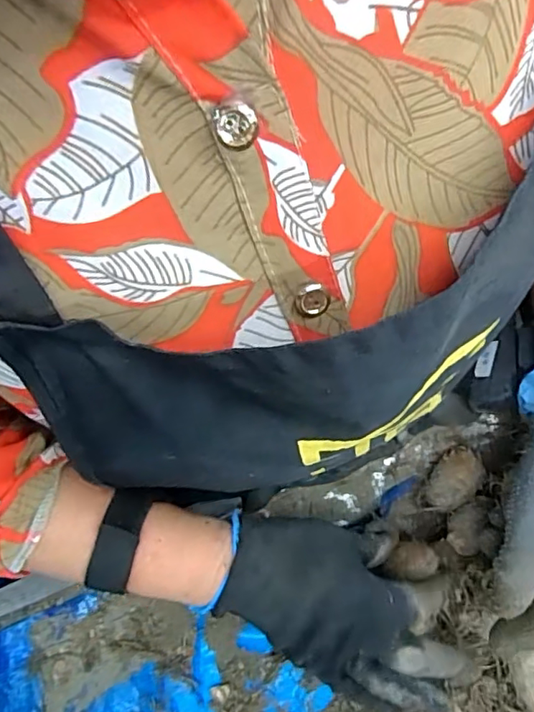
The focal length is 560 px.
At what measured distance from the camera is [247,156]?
0.545 ft

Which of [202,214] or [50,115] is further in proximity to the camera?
[202,214]

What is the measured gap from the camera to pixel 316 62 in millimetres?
157

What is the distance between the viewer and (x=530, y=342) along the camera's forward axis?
0.321 m

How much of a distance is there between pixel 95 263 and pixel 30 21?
0.060 m

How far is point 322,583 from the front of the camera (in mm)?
307

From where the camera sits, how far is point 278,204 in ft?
0.580

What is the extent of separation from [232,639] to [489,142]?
1.216 ft

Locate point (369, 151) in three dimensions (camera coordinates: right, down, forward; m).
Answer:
(0.032, -0.061, 0.174)

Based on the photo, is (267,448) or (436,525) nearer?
(267,448)

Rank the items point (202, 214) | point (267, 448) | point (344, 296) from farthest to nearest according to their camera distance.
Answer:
point (267, 448) → point (344, 296) → point (202, 214)

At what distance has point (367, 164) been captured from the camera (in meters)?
0.176

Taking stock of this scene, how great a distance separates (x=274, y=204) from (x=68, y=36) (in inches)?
2.55

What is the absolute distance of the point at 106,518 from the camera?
1.006 ft

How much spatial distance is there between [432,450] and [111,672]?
0.299 metres

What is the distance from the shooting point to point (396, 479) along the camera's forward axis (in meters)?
0.432

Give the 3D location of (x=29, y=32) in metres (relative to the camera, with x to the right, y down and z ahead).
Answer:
(-0.053, -0.073, 0.142)

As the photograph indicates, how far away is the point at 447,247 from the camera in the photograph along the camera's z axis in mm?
198

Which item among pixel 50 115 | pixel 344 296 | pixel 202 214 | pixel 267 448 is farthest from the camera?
pixel 267 448

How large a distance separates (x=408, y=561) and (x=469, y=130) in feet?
0.853

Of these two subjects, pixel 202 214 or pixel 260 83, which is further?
pixel 202 214

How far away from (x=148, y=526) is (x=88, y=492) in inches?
1.49

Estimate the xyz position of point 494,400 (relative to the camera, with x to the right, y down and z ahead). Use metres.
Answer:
(0.138, 0.028, 0.327)
